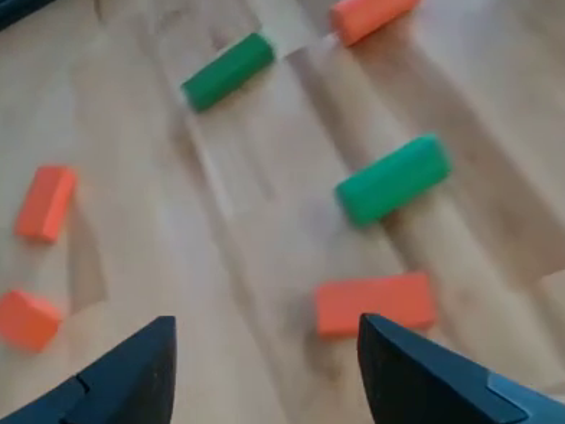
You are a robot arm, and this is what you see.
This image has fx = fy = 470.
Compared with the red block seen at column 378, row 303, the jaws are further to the left in the image.
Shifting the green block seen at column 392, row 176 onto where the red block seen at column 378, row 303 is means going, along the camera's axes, 1.4 cm left, 7.2 cm down and 1.6 cm back.
